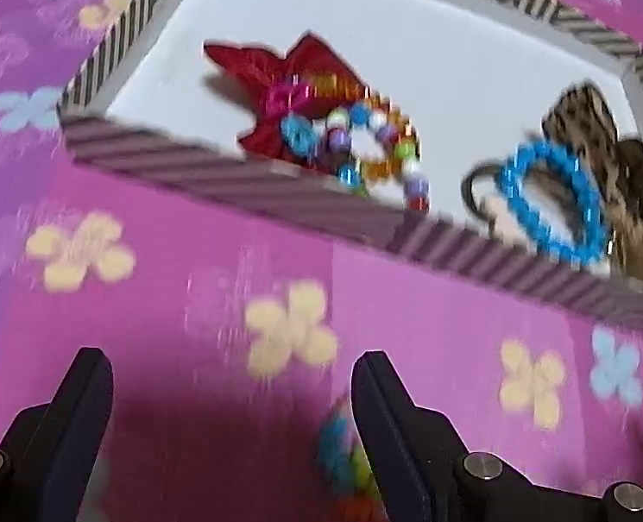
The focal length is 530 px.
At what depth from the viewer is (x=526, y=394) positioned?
0.210 m

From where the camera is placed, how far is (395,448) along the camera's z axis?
3.68 inches

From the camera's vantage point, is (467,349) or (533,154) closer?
(467,349)

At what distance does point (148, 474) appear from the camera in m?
0.165

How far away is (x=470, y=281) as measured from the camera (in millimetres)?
232

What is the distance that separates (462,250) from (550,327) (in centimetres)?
6.3

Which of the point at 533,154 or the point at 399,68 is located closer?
the point at 533,154

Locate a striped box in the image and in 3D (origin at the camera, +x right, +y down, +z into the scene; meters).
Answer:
[220,173], at (-0.039, -0.034, 0.202)

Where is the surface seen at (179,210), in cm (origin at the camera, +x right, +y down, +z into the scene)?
(-6.0, -2.1, 21.9)

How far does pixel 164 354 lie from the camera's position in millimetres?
188

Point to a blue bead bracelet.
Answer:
[552,199]

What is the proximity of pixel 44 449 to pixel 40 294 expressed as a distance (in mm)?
128

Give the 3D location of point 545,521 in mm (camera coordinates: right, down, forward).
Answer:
(39, 43, 75)

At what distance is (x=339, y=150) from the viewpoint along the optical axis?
220 mm

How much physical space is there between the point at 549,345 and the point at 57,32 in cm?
30.2

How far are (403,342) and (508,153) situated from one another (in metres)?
0.133

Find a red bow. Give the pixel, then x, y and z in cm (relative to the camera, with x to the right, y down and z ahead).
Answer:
[263, 70], at (-2.5, -9.0, 23.9)

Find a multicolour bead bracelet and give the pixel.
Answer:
(367,147)

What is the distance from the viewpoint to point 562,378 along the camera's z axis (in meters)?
0.218

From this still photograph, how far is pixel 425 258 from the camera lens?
0.222 metres

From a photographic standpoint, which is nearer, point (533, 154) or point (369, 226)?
point (369, 226)
